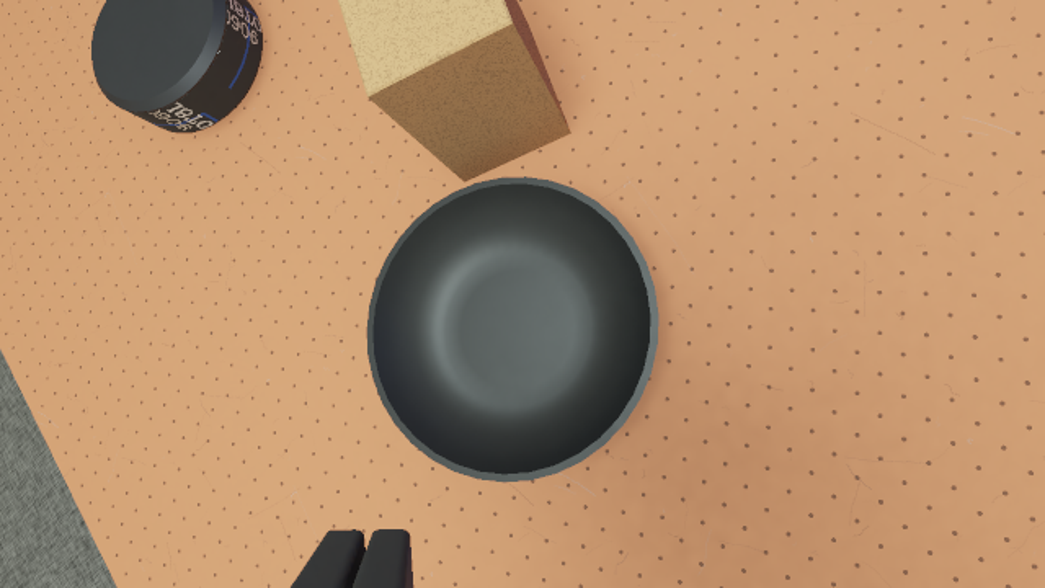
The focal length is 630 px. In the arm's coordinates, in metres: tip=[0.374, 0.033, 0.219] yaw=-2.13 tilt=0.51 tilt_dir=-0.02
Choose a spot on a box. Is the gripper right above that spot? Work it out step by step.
Box: at (458, 77)
Where the gripper would land: (597, 457)
Gap right in the image ≈ -0.031 m
Gap up in the image ≈ 0.131 m
Image right, in the arm's axes = (cos(yaw), sin(yaw)) = (cos(-2.13), sin(-2.13)) = (-0.531, -0.848)
Image up, in the arm's axes = (-sin(yaw), cos(yaw)) = (0.848, -0.531)
Move = gap right · image right + gap up · image up = -0.031 · (-0.531, -0.848) + 0.131 · (0.848, -0.531) = (0.128, -0.043) m
Target = tip + move = (0.374, 0.033) + (0.128, -0.043) = (0.502, -0.010) m
Length of the move = √(0.128² + (-0.043)²) = 0.135 m
Lined up (within 0.02 m)? 0.135 ≥ 0.02, so no
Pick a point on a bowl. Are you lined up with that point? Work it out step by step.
Bowl: at (513, 329)
Where the gripper would land: (597, 457)
Gap right in the image ≈ -0.034 m
Gap up in the image ≈ 0.053 m
Image right, in the arm's axes = (cos(yaw), sin(yaw)) = (cos(-2.13), sin(-2.13)) = (-0.531, -0.848)
Image up, in the arm's axes = (-sin(yaw), cos(yaw)) = (0.848, -0.531)
Move = gap right · image right + gap up · image up = -0.034 · (-0.531, -0.848) + 0.053 · (0.848, -0.531) = (0.063, 0.001) m
Target = tip + move = (0.374, 0.033) + (0.063, 0.001) = (0.437, 0.034) m
Length of the move = √(0.063² + 0.001²) = 0.063 m
Lined up (within 0.02 m)? 0.063 ≥ 0.02, so no
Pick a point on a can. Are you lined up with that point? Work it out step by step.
Can: at (177, 59)
Where the gripper would land: (597, 457)
Gap right in the image ≈ -0.197 m
Gap up in the image ≈ 0.188 m
Image right, in the arm's axes = (cos(yaw), sin(yaw)) = (cos(-2.13), sin(-2.13)) = (-0.531, -0.848)
Image up, in the arm's axes = (-sin(yaw), cos(yaw)) = (0.848, -0.531)
Move = gap right · image right + gap up · image up = -0.197 · (-0.531, -0.848) + 0.188 · (0.848, -0.531) = (0.264, 0.067) m
Target = tip + move = (0.374, 0.033) + (0.264, 0.067) = (0.638, 0.100) m
Length of the move = √(0.264² + 0.067²) = 0.272 m
Lined up (within 0.02 m)? 0.272 ≥ 0.02, so no
